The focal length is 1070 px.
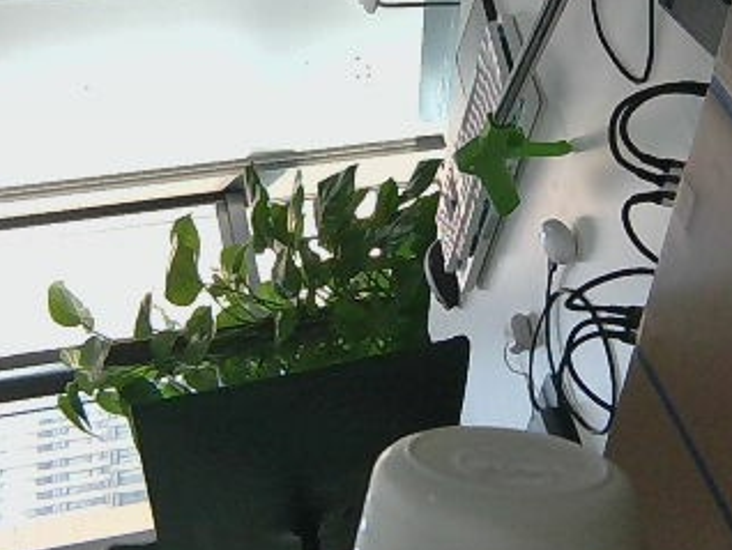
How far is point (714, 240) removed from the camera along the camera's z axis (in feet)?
2.126

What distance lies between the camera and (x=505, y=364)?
4.535 ft

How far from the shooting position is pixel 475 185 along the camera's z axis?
127.7cm

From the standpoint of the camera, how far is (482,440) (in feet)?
0.768

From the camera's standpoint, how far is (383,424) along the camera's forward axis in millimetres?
1076

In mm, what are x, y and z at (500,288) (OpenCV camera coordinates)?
(172, 17, 1366)

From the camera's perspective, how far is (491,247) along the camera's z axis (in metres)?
1.369

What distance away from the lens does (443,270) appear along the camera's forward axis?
5.090 feet

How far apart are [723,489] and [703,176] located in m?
0.204

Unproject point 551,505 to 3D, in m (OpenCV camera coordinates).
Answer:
(0.035, 0.043, 0.205)

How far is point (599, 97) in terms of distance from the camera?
967 mm

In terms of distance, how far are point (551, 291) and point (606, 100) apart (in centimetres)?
27.8

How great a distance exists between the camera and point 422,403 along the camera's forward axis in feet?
3.505

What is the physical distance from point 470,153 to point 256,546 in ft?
1.606

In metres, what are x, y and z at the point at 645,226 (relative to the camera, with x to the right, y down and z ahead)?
(0.223, -0.038, 0.846)
